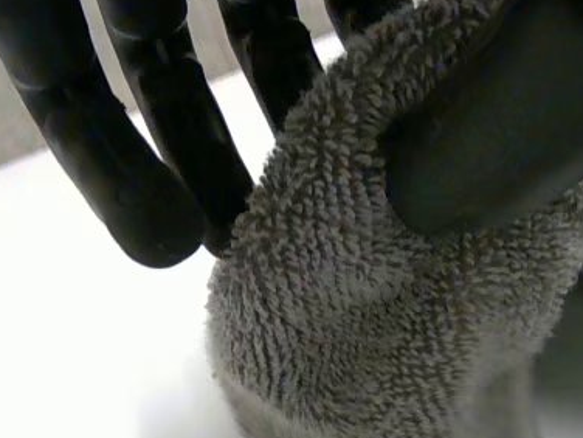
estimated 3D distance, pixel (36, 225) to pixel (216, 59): 29.4 cm
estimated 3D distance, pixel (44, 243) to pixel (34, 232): 2.8 cm
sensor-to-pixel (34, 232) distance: 48.9 cm
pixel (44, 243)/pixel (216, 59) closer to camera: pixel (44, 243)
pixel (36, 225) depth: 50.0 cm
